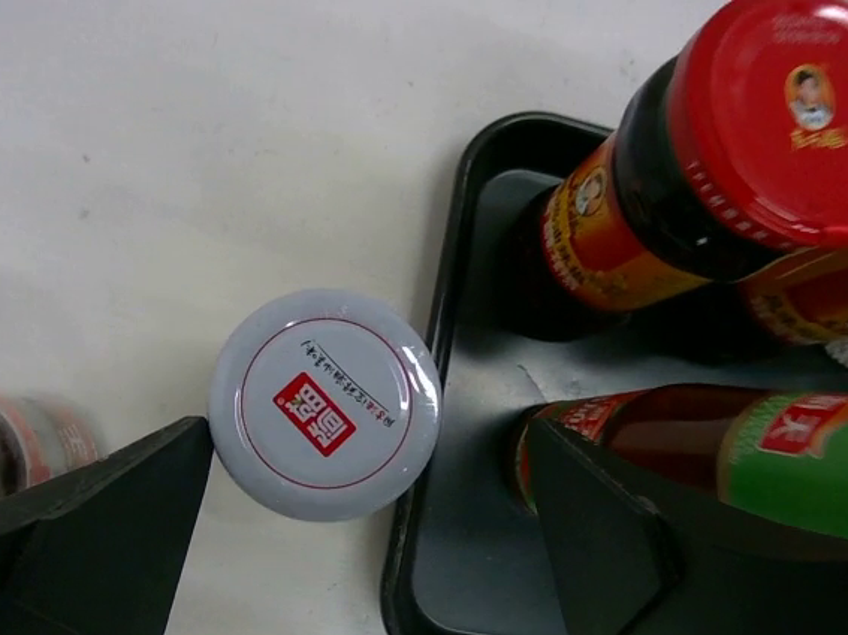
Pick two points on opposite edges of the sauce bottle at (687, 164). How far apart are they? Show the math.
Real size ≈ 5.9 cm
Edges: (656, 72), (726, 281)
Size in pixels = √((726 − 656)² + (281 − 72)²) = 220 px
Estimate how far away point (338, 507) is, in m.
0.15
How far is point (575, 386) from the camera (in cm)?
26.3
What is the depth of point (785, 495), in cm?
11.5
